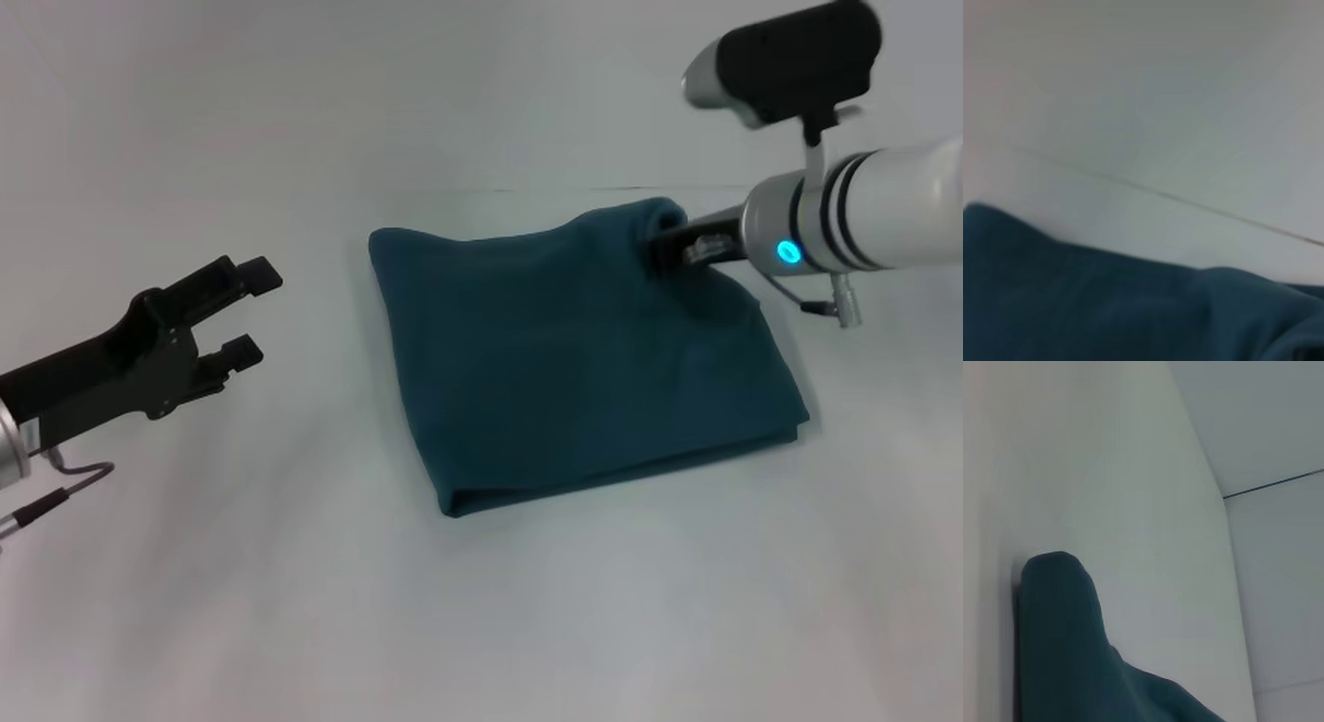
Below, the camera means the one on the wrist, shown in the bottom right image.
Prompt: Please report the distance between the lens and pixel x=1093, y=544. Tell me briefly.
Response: Approximately 49.4 centimeters.

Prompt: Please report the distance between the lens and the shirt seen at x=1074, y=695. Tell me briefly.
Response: Approximately 31.9 centimeters.

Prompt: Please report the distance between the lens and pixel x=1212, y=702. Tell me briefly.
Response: Approximately 73.2 centimeters.

